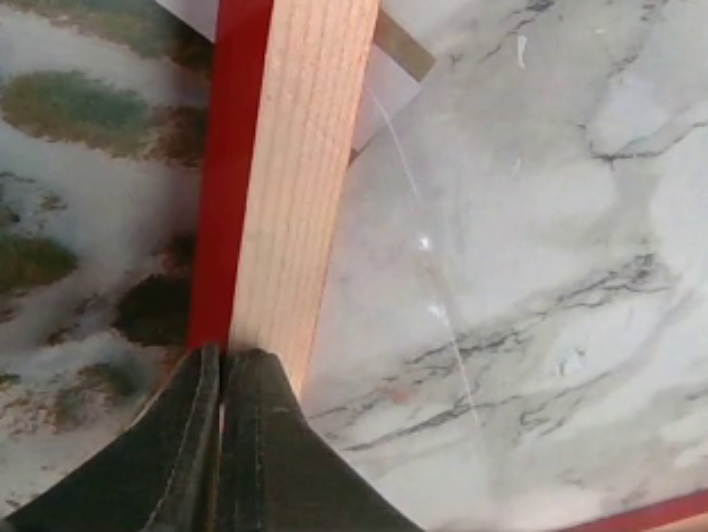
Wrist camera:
Checking: how far is the spot at <356, 327> from my camera right now? Reply in plain English.
Answer:
I'd say 0.189 metres.
Checking: how far is the spot at <143, 320> from my camera right now? Reply in plain English.
Answer:
I'd say 0.155 metres.
Checking: how far is the spot at <677, 259> from my camera right now? Reply in plain English.
Answer:
I'd say 0.225 metres.
Checking: how far is the spot at <87, 358> from my camera right now? Reply in plain English.
Answer:
I'd say 0.155 metres.
Checking: how far is the spot at <145, 263> from my camera right now? Reply in plain English.
Answer:
I'd say 0.149 metres.
Checking: how far is the spot at <125, 82> from my camera right now? Reply in plain English.
Answer:
I'd say 0.129 metres.
From this vantage point, how far off is the spot at <600, 320>? Reply in plain English.
Answer:
Maybe 0.226 metres.
How far is the spot at <145, 263> located from the spot at <87, 358>? Reply in plain English.
Answer:
That's roughly 0.022 metres.
